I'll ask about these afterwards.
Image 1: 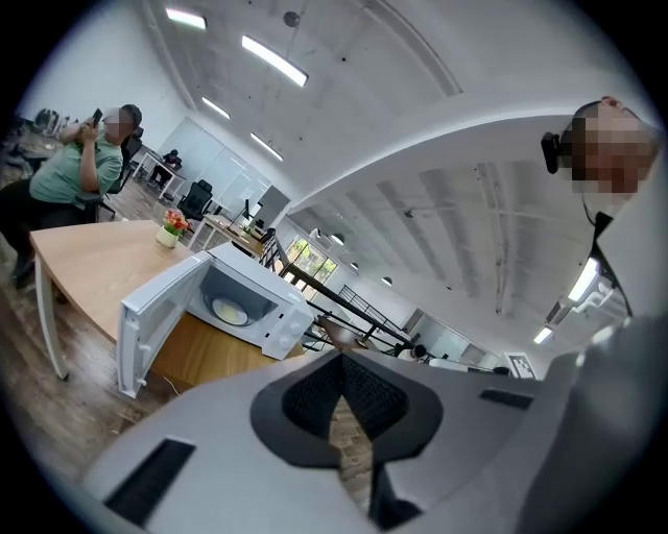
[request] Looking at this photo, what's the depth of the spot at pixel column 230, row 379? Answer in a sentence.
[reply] It's about 0.06 m away.
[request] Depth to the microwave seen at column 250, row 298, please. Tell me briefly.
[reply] 0.72 m from the camera.
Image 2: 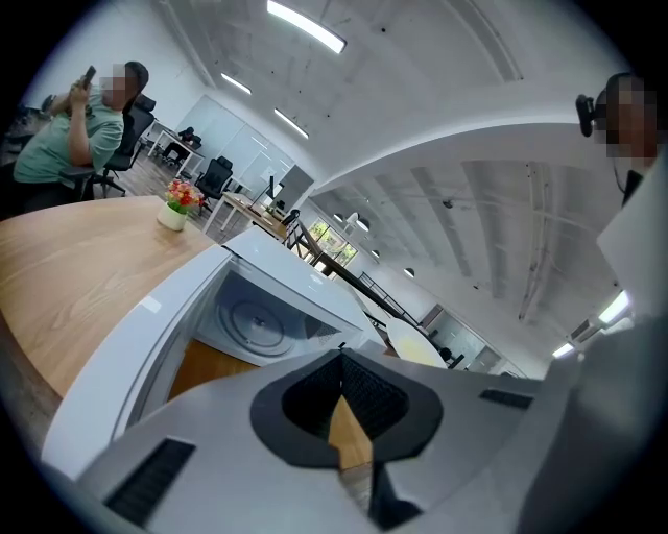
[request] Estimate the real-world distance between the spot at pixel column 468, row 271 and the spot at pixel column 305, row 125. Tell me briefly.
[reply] Around 6.39 m.
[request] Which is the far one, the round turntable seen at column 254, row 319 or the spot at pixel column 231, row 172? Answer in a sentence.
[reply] That would be the spot at pixel column 231, row 172.
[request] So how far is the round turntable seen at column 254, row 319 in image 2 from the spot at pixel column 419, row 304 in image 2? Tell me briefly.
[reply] 6.66 m
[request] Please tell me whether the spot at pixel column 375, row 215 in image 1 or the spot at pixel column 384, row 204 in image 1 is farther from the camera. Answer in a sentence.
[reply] The more distant is the spot at pixel column 375, row 215 in image 1.
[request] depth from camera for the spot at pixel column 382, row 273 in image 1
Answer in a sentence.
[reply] I'd estimate 6.49 m.
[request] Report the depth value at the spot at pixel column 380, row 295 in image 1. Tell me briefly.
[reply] Maybe 6.55 m.
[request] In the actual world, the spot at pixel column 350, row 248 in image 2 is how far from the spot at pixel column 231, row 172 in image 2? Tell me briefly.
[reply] Straight line: 4.34 m.
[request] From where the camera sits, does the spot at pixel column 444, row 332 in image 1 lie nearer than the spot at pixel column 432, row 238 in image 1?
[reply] no
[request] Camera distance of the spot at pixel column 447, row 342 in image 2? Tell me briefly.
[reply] 5.09 m.
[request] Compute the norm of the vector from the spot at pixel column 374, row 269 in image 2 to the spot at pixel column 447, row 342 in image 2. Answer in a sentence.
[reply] It comes to 4.14 m.
